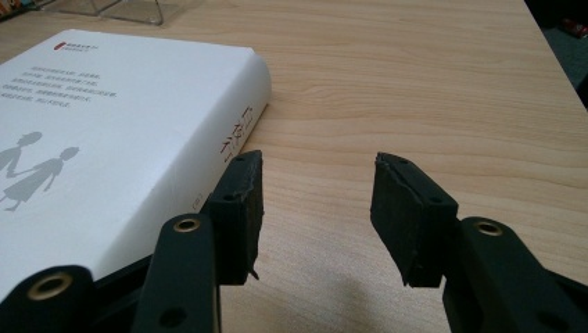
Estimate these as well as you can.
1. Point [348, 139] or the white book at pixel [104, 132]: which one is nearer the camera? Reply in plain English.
Between point [348, 139] and the white book at pixel [104, 132], the lens is nearest to the white book at pixel [104, 132].
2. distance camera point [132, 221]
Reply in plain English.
From the lens, point [132, 221] is about 10.5 centimetres away.
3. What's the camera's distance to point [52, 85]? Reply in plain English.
From where the picture was taken, point [52, 85] is about 16.0 centimetres away.
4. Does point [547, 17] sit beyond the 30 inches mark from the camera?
yes
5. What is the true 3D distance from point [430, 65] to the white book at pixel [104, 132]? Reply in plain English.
Between point [430, 65] and the white book at pixel [104, 132], the distance is 22.6 centimetres.
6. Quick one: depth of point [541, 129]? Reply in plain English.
In camera coordinates, point [541, 129] has a depth of 18.3 centimetres.
